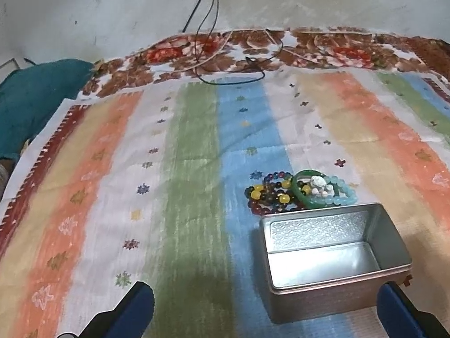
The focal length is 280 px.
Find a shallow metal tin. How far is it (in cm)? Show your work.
Location: (328, 259)
Edge pixels: (328, 208), (341, 312)
Span in the image = sqrt((341 - 328)^2 + (312 - 208)^2) = 105 px
True span: about 11.2 cm
Distance = focal length * true span / span in the image = 280 * 11.2 / 105 = 29.9 cm
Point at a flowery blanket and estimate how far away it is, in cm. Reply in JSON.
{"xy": [132, 182], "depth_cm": 42.3}
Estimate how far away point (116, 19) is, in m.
0.765
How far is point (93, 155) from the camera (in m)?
0.492
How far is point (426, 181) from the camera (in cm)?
42.3
